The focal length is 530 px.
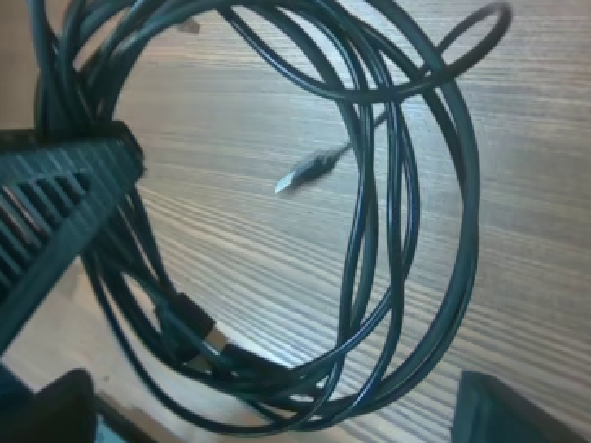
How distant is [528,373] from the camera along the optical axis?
296 millimetres

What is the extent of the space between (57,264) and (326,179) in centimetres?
24.9

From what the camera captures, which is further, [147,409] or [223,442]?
[147,409]

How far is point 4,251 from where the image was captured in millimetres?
143

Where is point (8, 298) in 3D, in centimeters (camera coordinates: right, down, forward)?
(-8.0, 2.2, 14.6)

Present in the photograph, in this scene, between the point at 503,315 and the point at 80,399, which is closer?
the point at 80,399

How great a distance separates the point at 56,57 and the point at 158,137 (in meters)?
0.353

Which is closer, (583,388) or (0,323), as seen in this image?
(0,323)

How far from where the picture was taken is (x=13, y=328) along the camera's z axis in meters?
0.149

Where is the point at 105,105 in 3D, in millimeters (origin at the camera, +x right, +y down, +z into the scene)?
(-56, -34, 153)

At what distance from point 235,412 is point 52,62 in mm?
355

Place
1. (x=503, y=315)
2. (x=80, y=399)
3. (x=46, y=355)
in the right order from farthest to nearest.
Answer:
(x=46, y=355), (x=503, y=315), (x=80, y=399)

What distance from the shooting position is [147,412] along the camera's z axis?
508 millimetres

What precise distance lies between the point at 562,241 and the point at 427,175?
85 mm

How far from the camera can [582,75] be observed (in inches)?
10.87

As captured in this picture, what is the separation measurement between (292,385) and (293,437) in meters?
0.259

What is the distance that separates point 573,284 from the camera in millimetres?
281

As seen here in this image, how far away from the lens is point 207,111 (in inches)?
17.72

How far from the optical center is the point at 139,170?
15.3cm

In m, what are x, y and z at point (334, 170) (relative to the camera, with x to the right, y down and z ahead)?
(0.027, -0.036, 0.372)

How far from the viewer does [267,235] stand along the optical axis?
410mm

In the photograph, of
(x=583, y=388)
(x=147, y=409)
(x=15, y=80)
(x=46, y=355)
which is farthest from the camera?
(x=15, y=80)

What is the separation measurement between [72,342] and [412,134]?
0.456 meters
